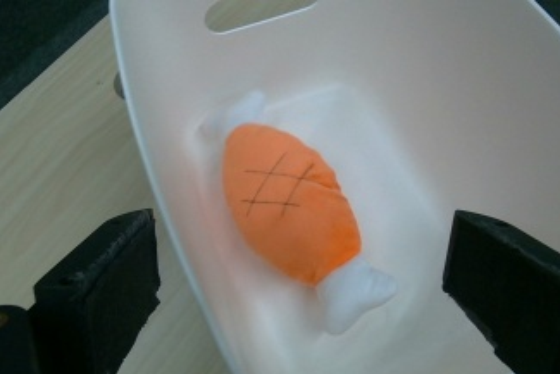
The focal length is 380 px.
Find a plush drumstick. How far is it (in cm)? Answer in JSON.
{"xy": [292, 214], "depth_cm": 22.1}
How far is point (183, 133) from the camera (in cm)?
28.5
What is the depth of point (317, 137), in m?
0.31
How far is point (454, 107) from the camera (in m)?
0.25
